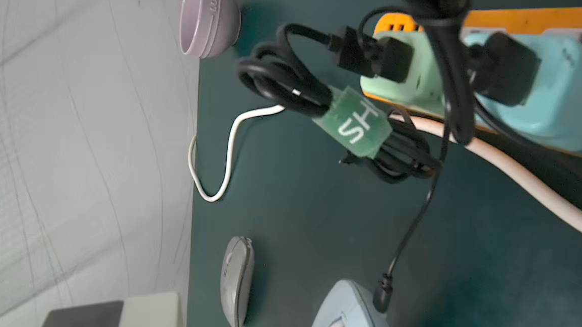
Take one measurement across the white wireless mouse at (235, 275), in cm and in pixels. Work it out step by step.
Physical size ≈ 10.5 cm
Edge pixels: (228, 322), (242, 237)
Size in pixels = sqrt((242 - 228)^2 + (322 - 237)^2) = 86 px
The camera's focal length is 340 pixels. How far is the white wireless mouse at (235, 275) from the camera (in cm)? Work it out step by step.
Depth = focal length * physical size / size in pixels = 340 * 10.5 / 86 = 41.5 cm
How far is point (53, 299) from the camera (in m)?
0.565
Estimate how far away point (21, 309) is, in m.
0.543
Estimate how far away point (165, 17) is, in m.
0.666
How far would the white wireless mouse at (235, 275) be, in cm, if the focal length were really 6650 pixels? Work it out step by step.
Depth = focal length * physical size / size in pixels = 6650 * 10.5 / 86 = 811.9 cm
